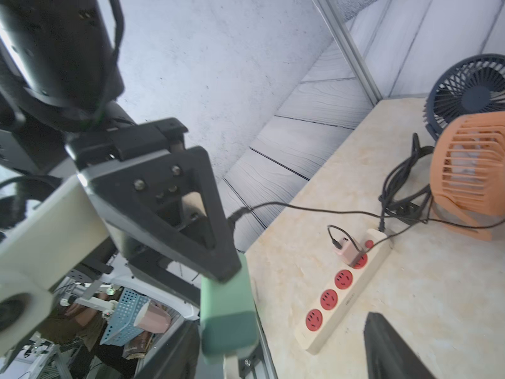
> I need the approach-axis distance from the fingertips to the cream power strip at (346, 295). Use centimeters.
21.0
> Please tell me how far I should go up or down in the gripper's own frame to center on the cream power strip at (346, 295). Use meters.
down by 0.220
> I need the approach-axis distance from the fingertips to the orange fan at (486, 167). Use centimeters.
18.8
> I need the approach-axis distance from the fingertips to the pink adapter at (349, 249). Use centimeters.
24.5
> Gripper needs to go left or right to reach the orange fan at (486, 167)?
right
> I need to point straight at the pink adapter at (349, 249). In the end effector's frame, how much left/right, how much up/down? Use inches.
right by 5.4, then down by 6.0
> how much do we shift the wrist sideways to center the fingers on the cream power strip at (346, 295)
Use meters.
right by 0.132
